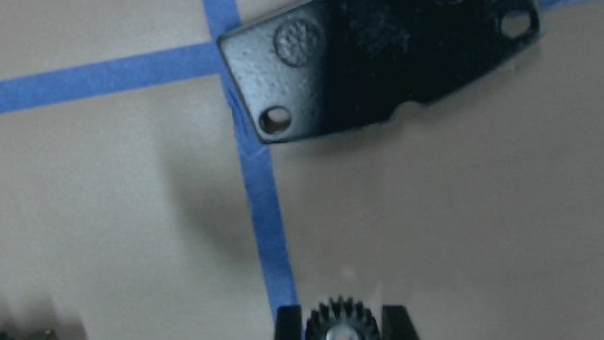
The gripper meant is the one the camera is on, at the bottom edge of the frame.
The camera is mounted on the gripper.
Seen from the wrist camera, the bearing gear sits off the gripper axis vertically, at 0.3 in up.
